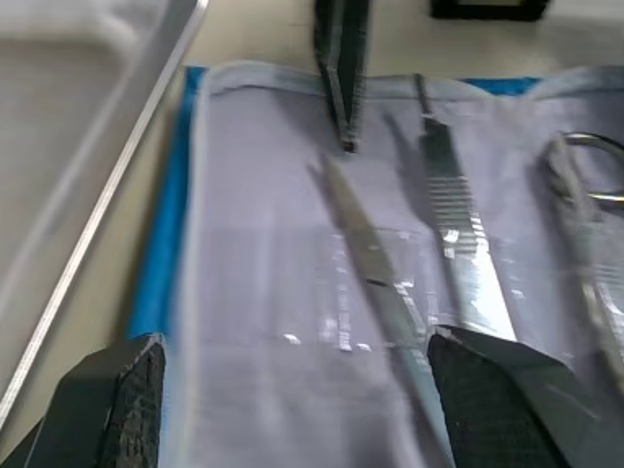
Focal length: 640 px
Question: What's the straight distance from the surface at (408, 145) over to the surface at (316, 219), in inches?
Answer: roughly 1.4 in

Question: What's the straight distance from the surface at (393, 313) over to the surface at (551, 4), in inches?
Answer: roughly 5.3 in

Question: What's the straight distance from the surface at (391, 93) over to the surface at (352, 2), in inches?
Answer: roughly 1.0 in

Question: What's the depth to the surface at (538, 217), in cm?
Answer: The depth is 15.1 cm.

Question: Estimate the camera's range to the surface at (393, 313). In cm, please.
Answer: Looks like 13.3 cm.

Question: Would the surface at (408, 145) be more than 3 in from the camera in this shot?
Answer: Yes

